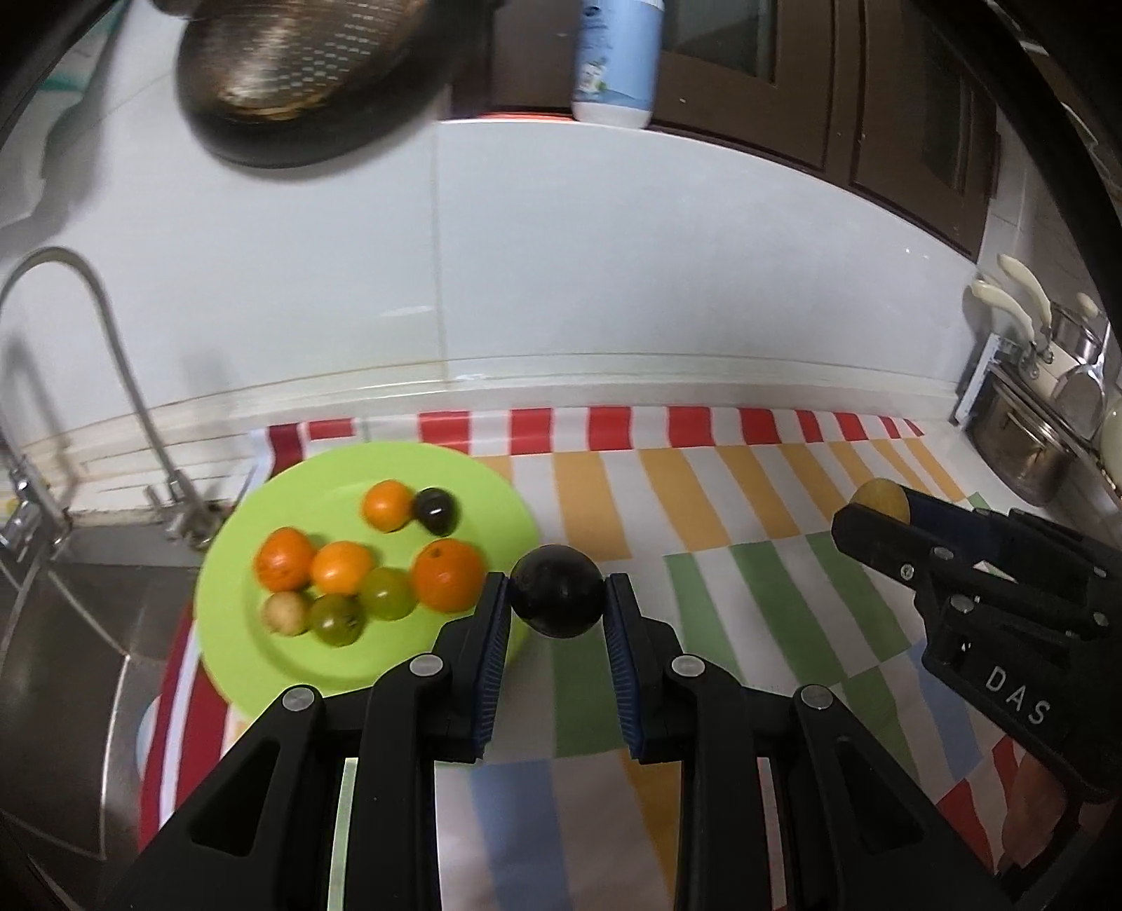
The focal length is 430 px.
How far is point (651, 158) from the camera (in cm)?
23.9
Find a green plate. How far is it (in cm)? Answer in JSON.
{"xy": [317, 497], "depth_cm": 27.2}
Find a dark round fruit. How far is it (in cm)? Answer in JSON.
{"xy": [559, 593], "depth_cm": 11.1}
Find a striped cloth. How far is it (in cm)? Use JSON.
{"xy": [714, 507], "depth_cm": 30.2}
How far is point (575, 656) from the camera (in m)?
0.212
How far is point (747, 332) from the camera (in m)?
0.348
